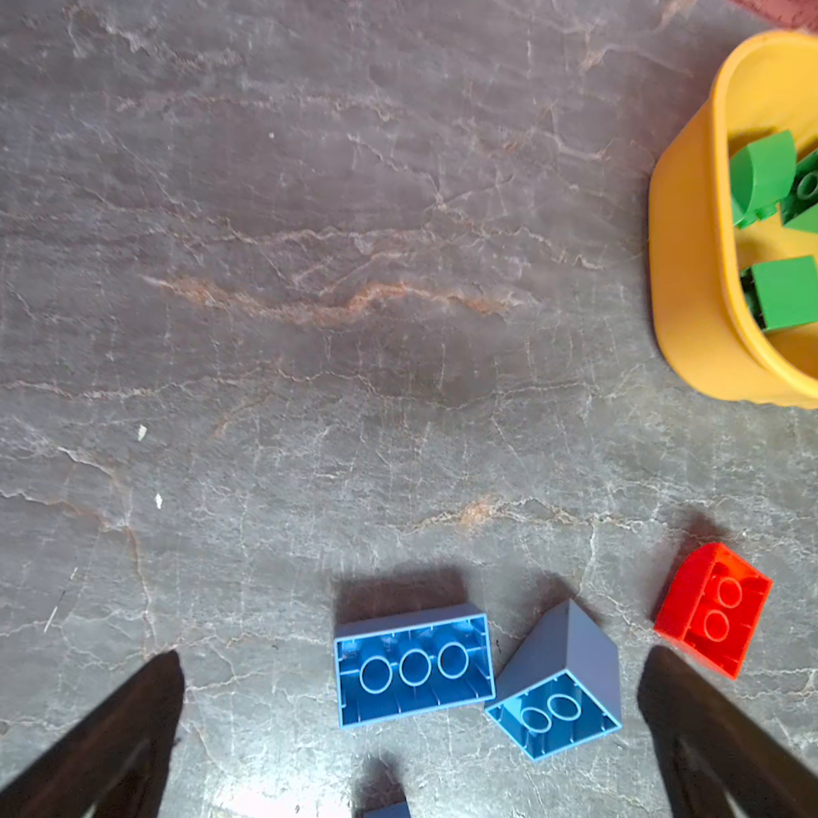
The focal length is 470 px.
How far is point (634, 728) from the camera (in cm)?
22.5
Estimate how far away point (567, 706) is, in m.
0.199
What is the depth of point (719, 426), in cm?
25.6
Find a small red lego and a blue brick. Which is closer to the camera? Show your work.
Small red lego: pixel (713, 605), depth ~ 22.1 cm
Blue brick: pixel (414, 662), depth ~ 19.4 cm
Compare the depths: 19.4 < 22.1
Closer to the camera: blue brick
